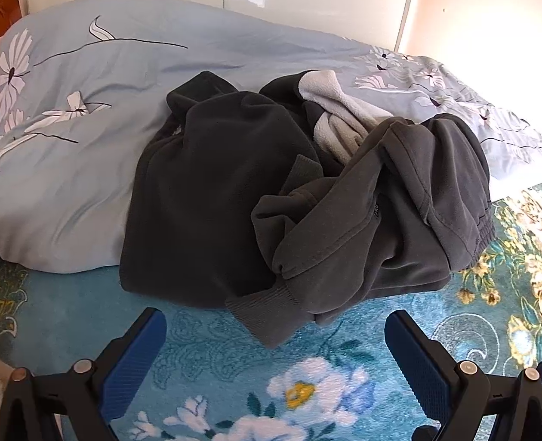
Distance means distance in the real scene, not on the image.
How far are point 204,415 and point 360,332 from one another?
167 mm

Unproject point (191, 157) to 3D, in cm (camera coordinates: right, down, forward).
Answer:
(-7.8, -6.2, 24.4)

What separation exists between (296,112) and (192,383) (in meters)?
0.29

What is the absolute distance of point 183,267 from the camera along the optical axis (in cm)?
22.8

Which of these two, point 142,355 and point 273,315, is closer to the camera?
point 142,355

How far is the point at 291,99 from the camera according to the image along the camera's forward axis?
0.886ft

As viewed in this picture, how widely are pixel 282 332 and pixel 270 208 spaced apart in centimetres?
9.7

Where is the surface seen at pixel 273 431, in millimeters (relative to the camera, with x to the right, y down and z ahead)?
(2, 178, 171)

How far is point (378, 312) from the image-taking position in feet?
0.80

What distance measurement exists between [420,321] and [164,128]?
0.38 metres

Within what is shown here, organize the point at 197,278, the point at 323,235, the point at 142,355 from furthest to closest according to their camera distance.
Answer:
1. the point at 197,278
2. the point at 323,235
3. the point at 142,355

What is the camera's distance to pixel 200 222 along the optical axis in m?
0.23

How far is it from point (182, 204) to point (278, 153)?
10.0 cm

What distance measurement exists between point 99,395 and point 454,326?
1.071 ft

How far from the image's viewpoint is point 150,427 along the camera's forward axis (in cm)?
16.1

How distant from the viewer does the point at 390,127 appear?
189 millimetres

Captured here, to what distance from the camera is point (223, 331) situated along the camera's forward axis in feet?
0.75

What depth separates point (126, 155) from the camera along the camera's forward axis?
0.27m

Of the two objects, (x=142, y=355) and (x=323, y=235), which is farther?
(x=323, y=235)

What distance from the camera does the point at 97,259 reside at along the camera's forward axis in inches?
9.72

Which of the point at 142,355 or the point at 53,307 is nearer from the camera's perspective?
the point at 142,355

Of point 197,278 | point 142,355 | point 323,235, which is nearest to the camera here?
point 142,355

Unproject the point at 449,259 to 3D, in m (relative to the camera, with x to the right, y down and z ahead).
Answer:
(0.150, 0.031, 0.183)
